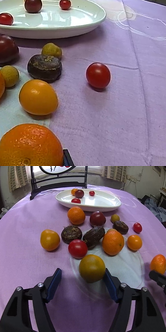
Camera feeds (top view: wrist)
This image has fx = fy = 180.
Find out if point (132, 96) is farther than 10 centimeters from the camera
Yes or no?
yes
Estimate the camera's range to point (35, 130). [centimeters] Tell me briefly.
Point (35, 130) lies at roughly 10.0 centimeters from the camera.
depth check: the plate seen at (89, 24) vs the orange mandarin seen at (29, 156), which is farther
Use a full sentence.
Ranking the plate seen at (89, 24) and the orange mandarin seen at (29, 156) by depth, the farther comes out as the plate.
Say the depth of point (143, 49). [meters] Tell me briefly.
Point (143, 49) has a depth from the camera of 0.306 meters.
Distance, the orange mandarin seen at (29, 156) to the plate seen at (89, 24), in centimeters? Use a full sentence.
Going straight from the orange mandarin seen at (29, 156) to the plate seen at (89, 24) covers 23.0 centimeters.
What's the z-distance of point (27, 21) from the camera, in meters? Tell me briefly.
The camera sees point (27, 21) at a depth of 0.335 meters.
